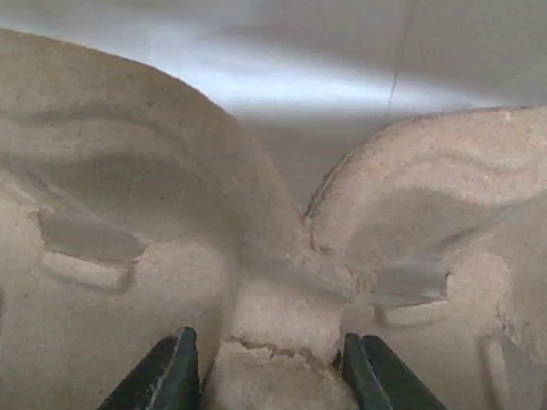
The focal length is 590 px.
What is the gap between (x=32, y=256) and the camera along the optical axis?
86 mm

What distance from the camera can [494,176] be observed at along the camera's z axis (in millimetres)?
73

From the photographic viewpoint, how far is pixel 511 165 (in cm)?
7.2

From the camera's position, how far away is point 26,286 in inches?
3.44

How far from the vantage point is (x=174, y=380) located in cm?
8.2

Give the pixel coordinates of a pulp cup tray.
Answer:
[5,208]

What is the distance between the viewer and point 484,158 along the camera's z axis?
7.1 cm

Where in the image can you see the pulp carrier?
(50,191)

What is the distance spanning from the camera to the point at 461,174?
7.2 cm
